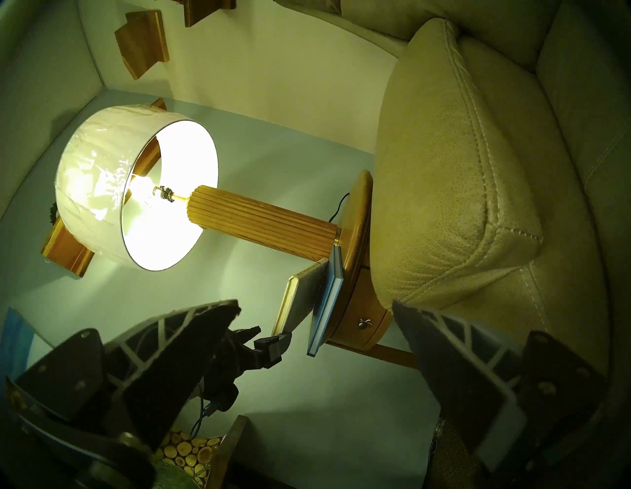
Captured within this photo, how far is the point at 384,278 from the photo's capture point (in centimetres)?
22.3

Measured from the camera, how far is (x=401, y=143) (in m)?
0.230

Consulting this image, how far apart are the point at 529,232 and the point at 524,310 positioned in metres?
0.050

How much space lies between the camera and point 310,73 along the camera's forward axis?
1057 millimetres

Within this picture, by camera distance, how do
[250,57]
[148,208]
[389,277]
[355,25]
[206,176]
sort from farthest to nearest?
[250,57] → [148,208] → [206,176] → [355,25] → [389,277]

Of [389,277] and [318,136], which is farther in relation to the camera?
[318,136]

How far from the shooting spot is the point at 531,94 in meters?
0.241

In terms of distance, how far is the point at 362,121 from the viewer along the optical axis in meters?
1.210

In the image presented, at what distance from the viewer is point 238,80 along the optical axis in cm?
118.4

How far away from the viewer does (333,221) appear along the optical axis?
1.144 m

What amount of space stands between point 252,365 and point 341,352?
65.5cm

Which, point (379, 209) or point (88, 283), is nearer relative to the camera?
point (379, 209)

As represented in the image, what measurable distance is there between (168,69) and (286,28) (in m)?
0.789

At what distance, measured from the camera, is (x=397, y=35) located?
41.2 centimetres

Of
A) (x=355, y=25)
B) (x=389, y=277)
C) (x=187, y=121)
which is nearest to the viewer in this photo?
(x=389, y=277)

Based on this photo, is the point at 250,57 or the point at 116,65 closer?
the point at 250,57

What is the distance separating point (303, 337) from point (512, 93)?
2.992 ft

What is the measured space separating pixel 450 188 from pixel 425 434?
3.590 feet

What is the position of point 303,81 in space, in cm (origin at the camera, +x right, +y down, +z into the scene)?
(-4.0, -77.1, 110.1)

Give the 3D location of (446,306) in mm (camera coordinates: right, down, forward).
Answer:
(111, 55, 189)

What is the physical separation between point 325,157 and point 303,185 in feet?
0.791

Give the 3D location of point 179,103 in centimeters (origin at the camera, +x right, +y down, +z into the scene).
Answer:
(-84.1, -86.5, 138.2)

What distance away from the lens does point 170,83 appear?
4.206ft
